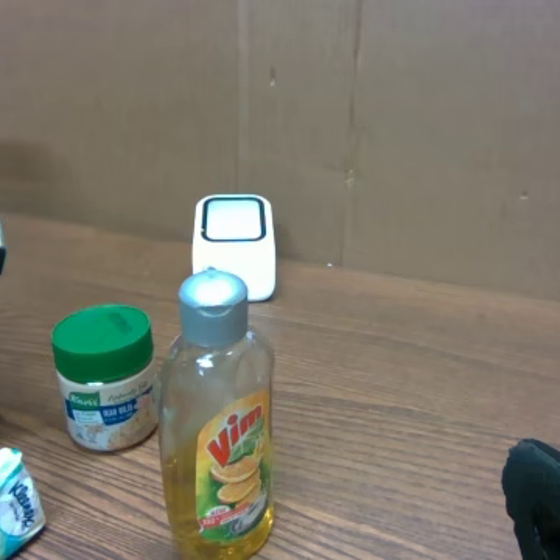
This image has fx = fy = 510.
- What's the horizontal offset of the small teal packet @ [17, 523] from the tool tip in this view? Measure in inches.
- left: 5.4 inches
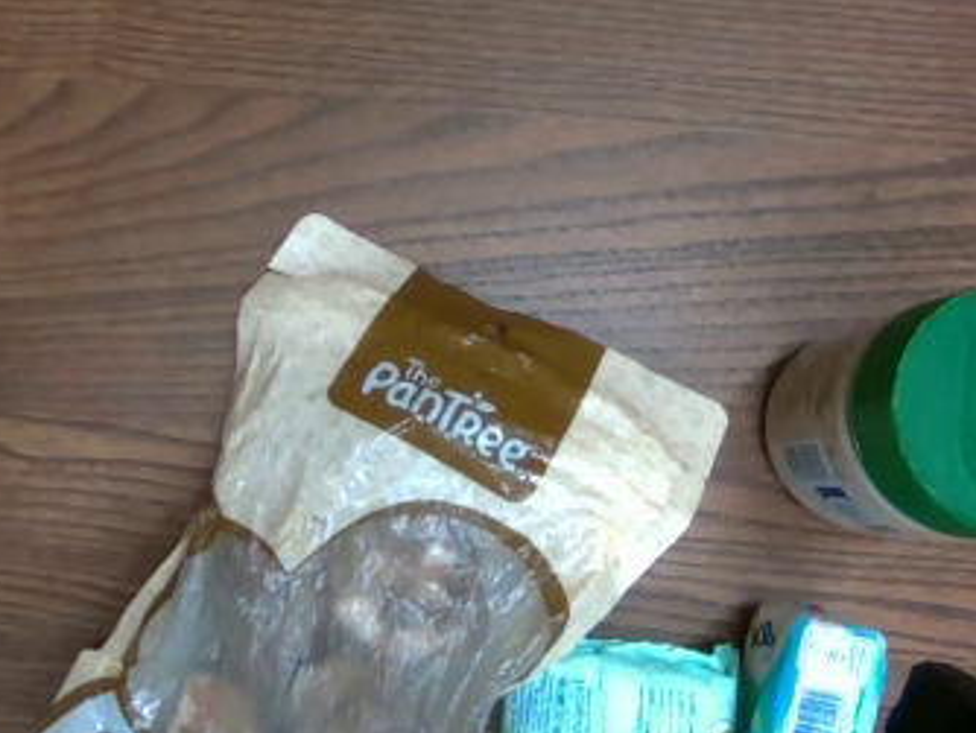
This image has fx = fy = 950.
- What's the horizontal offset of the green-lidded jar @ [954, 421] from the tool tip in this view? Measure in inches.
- right: 5.8 inches
